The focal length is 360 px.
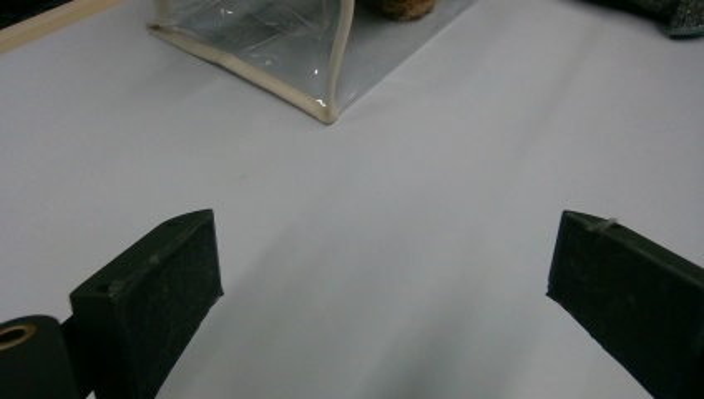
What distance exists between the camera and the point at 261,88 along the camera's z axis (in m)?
0.271

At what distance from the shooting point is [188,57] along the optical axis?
0.968 feet

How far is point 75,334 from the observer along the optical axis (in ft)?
0.196

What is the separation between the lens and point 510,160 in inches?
9.05

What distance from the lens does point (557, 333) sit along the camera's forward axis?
6.53 inches

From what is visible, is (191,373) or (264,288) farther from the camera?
(264,288)

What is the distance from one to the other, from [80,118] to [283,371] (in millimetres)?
229

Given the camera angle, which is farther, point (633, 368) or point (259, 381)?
point (259, 381)

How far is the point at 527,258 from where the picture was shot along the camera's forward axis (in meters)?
0.189

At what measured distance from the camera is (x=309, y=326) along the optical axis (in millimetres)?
167

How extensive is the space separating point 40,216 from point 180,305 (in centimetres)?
19.0

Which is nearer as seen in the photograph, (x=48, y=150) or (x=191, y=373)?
(x=191, y=373)

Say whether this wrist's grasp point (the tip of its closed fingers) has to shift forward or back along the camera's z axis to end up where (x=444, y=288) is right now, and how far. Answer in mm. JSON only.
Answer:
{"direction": "forward", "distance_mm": 65}

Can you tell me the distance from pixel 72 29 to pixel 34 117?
4.78 inches

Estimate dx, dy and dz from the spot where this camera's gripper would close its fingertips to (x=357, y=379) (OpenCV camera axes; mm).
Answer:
(-7, 70, 40)

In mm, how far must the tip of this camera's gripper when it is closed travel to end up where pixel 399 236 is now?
85

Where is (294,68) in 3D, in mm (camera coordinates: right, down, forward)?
(-45, -102, 282)

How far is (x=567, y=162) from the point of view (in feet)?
0.750

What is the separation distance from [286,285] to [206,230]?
3.97 inches

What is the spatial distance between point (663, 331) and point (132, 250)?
0.103 m

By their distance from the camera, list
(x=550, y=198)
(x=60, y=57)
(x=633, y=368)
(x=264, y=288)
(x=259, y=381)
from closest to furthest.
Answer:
(x=633, y=368) → (x=259, y=381) → (x=264, y=288) → (x=550, y=198) → (x=60, y=57)

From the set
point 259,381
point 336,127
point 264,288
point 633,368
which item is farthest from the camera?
point 336,127

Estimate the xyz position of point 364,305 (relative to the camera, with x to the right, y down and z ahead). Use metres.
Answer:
(0.006, 0.051, 0.174)

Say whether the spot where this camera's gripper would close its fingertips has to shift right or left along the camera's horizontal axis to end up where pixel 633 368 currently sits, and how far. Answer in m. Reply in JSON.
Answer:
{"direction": "right", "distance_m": 0.047}

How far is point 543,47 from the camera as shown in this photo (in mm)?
305

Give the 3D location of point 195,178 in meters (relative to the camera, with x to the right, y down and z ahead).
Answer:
(-0.096, -0.013, 0.219)

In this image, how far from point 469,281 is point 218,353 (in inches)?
4.85
